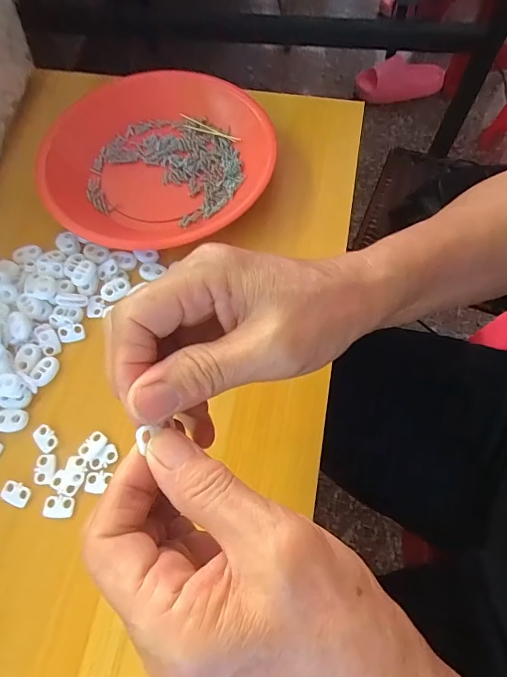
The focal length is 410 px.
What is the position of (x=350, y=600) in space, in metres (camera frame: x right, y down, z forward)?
(0.032, 0.086, 0.137)

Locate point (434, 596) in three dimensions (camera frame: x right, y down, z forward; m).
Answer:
(0.149, 0.212, 0.341)

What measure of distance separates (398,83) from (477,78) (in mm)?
671

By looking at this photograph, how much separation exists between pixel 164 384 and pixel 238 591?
0.078 m

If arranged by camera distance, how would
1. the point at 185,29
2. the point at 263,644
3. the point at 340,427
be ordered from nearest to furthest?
the point at 263,644 < the point at 340,427 < the point at 185,29

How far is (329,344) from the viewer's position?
18.0cm

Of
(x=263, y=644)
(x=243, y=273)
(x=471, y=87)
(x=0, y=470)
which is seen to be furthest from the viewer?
(x=471, y=87)

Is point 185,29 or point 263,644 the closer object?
point 263,644

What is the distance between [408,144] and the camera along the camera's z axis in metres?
1.127

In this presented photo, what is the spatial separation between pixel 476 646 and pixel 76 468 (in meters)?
0.322

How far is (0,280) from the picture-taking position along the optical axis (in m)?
0.309

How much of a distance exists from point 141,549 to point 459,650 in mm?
306

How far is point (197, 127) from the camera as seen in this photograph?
38.5 cm

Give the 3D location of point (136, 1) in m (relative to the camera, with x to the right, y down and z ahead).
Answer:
(-0.343, -0.988, 1.217)

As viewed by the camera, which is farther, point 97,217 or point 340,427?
point 340,427

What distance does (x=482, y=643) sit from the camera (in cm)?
31.2

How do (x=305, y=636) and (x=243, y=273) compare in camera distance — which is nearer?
(x=305, y=636)

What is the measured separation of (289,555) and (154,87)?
0.415 metres

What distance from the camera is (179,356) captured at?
0.562 feet

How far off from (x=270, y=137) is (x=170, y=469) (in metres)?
0.293

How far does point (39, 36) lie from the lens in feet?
1.999

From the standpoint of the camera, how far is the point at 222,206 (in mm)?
341

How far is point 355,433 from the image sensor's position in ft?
1.345
